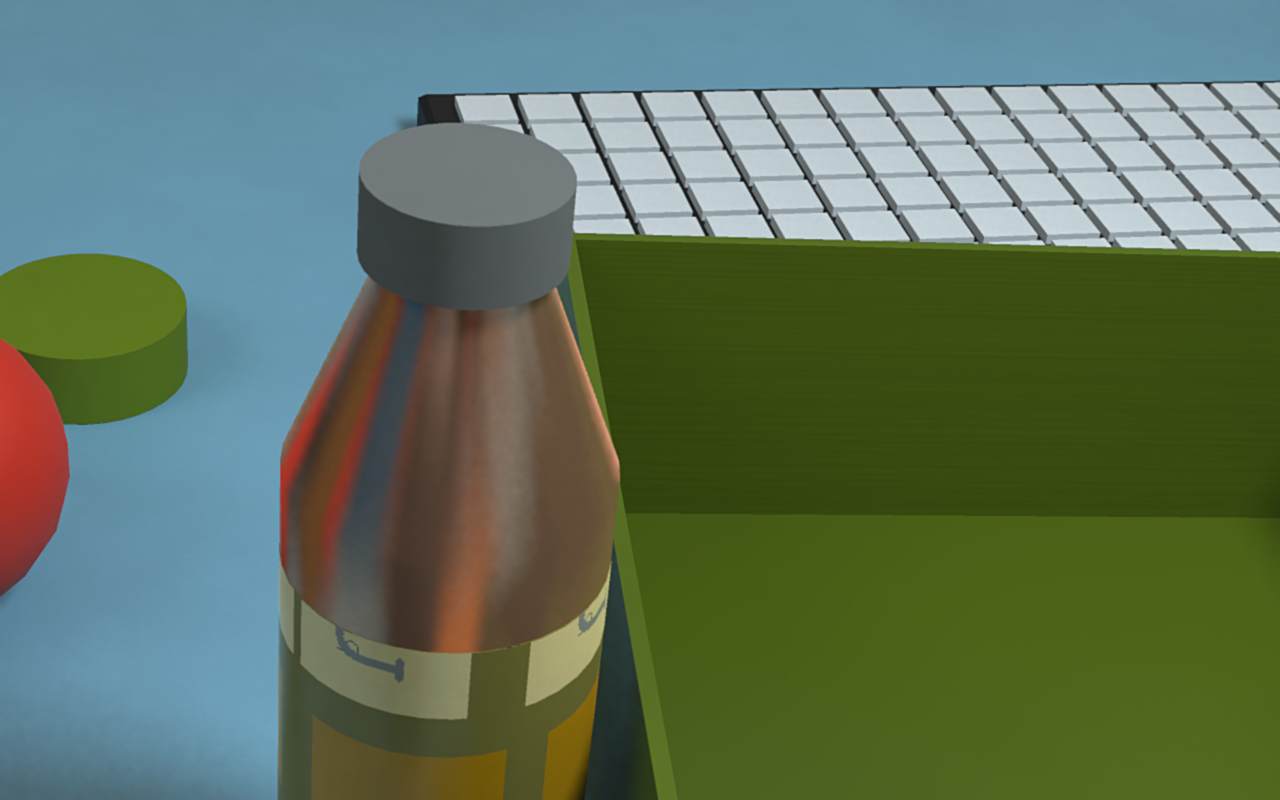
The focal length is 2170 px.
<question>Determine the distance from the bottle @ <447, 494> to the cap @ <98, 333>.</question>
<answer>0.237 meters</answer>
<question>I want to know how far the bottle @ <447, 494> is from the camera.</question>
<answer>0.302 meters</answer>
<question>What's the front-to-back distance from the spot at pixel <455, 467> to the spot at pixel <1170, 132>, relative to the camera?</question>
<answer>0.366 meters</answer>
